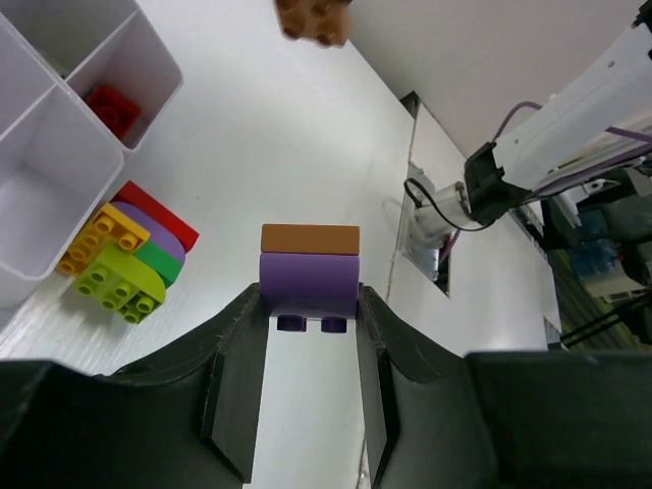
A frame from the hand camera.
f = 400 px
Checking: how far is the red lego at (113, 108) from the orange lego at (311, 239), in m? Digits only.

0.256

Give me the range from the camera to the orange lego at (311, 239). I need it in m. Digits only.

0.128

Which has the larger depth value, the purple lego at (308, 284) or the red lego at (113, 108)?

red lego

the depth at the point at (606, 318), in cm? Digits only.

285.7

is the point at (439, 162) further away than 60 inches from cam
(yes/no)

no

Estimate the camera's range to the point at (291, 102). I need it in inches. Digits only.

19.9

